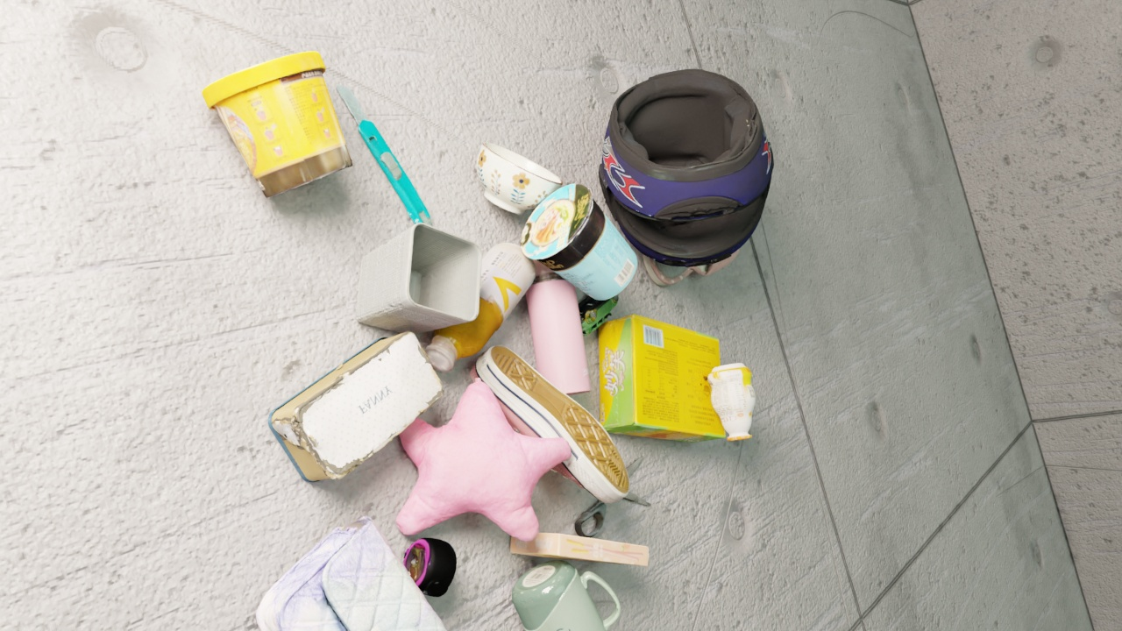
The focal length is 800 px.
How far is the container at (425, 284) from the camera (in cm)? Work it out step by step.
Opposite edges: (358, 278), (480, 278)
Real size across the line of sight ≈ 13.0 cm
Size in pixels = 480 − 358 = 122 px
Distance from the camera = focal length × real size ÷ size in pixels = 800 × 13.0 ÷ 122 = 85.2 cm
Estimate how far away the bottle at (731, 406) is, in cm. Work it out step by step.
Opposite edges: (727, 364), (739, 440)
Real size across the line of sight ≈ 11.2 cm
Size in pixels = √((739 − 727)² + (440 − 364)²) = 77 px
Distance from the camera = focal length × real size ÷ size in pixels = 800 × 11.2 ÷ 77 = 116.4 cm
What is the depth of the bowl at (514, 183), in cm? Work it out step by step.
Opposite edges: (481, 147), (560, 187)
Real size across the line of sight ≈ 11.3 cm
Size in pixels = √((560 − 481)² + (187 − 147)²) = 89 px
Distance from the camera = focal length × real size ÷ size in pixels = 800 × 11.3 ÷ 89 = 101.6 cm
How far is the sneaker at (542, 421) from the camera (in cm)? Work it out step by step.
Opposite edges: (481, 355), (629, 499)
Real size across the line of sight ≈ 24.8 cm
Size in pixels = √((629 − 481)² + (499 − 355)²) = 206 px
Distance from the camera = focal length × real size ÷ size in pixels = 800 × 24.8 ÷ 206 = 96.3 cm
